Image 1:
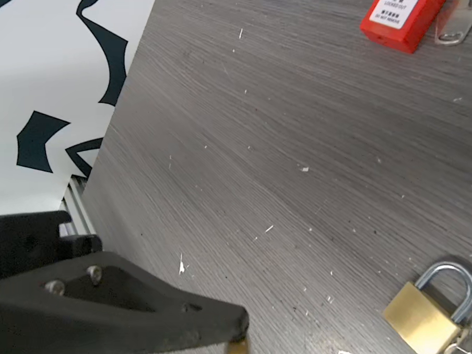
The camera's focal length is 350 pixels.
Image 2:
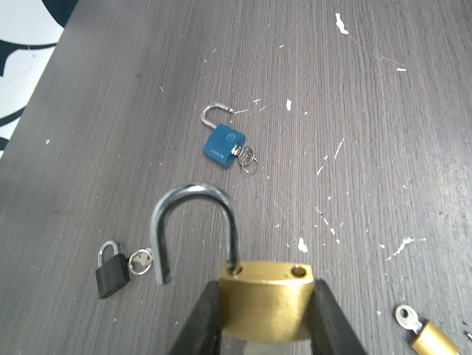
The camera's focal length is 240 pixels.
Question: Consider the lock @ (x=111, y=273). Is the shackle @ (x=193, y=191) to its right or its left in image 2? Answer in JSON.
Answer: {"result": "right"}

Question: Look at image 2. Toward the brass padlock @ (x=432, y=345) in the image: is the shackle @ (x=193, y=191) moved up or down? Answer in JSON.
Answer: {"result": "down"}

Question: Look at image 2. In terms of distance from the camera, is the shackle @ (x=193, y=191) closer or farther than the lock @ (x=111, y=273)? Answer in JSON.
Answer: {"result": "closer"}

